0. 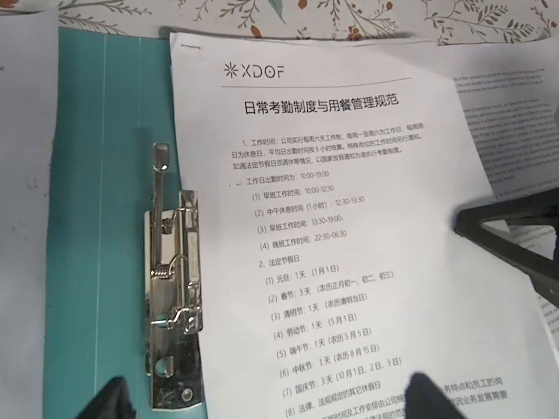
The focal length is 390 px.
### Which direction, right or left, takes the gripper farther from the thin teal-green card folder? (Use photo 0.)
right

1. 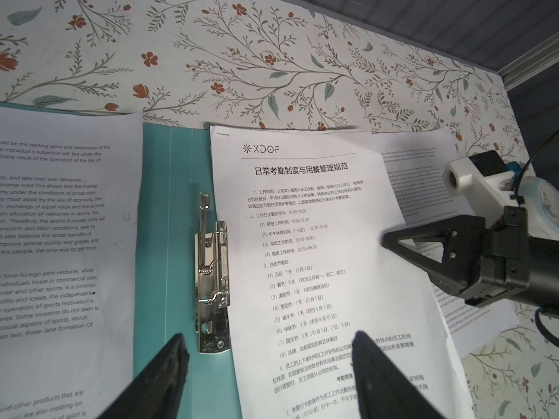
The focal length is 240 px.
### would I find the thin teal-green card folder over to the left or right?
left

